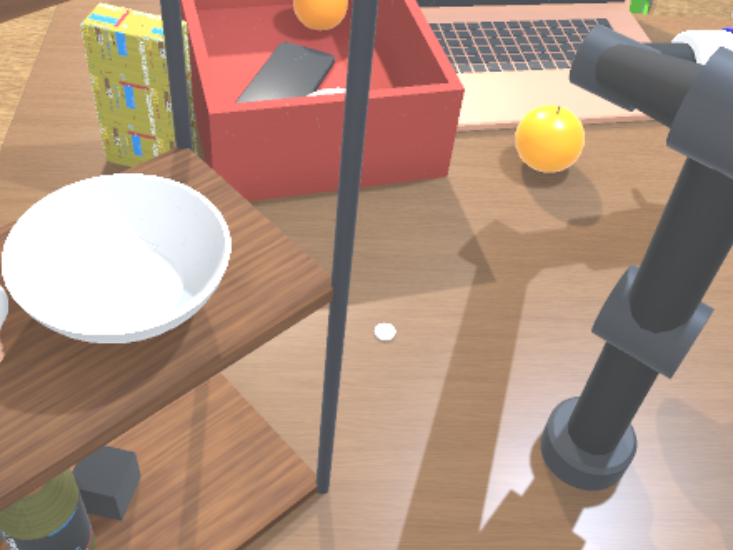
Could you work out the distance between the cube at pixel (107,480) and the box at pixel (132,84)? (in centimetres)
approx. 40.1 cm
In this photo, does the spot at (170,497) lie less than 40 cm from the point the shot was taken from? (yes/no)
no
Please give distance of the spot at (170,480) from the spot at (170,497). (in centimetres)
approx. 1.4 cm
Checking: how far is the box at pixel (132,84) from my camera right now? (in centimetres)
approx. 84.8 cm
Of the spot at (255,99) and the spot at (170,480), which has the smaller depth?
the spot at (170,480)
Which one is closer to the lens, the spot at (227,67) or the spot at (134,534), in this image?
the spot at (134,534)
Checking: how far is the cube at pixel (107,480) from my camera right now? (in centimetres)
approx. 63.7 cm
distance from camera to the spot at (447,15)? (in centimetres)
approx. 116.8 cm
